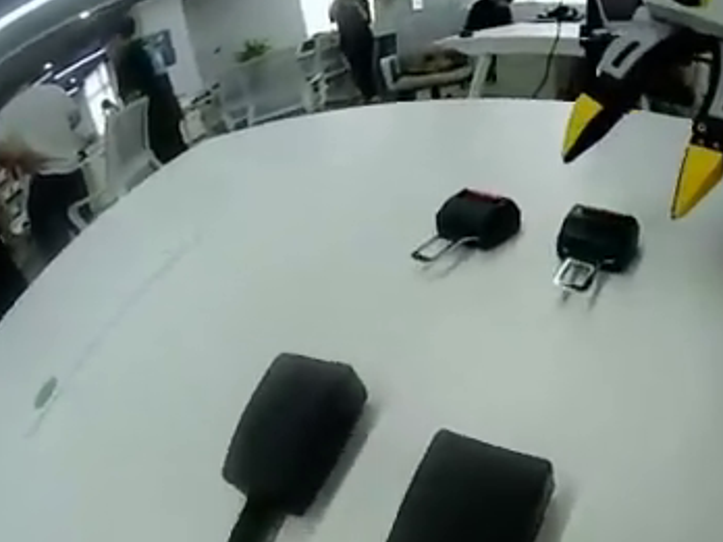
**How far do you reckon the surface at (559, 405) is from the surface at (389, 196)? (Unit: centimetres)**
25.2 centimetres.

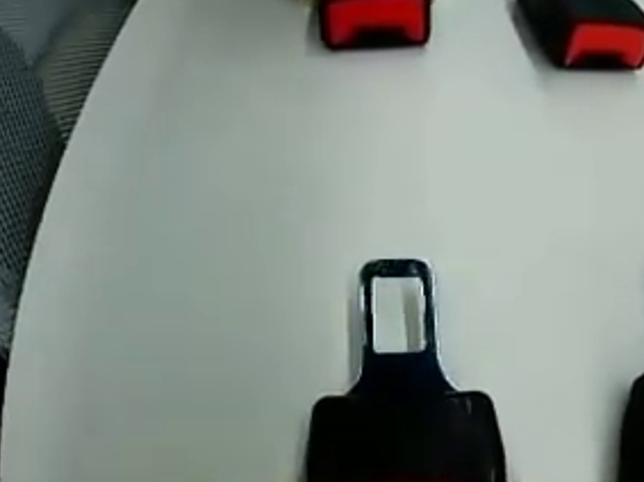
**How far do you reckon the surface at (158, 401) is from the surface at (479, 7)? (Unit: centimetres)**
23.7 centimetres.

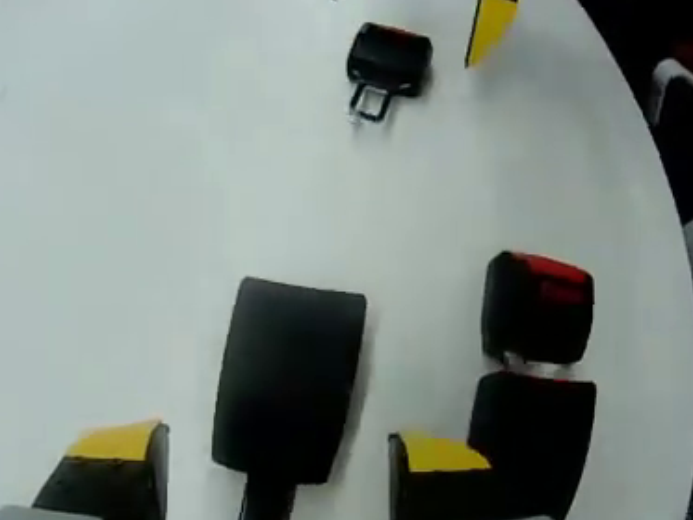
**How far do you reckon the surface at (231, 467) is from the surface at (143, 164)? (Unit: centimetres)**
16.7 centimetres.

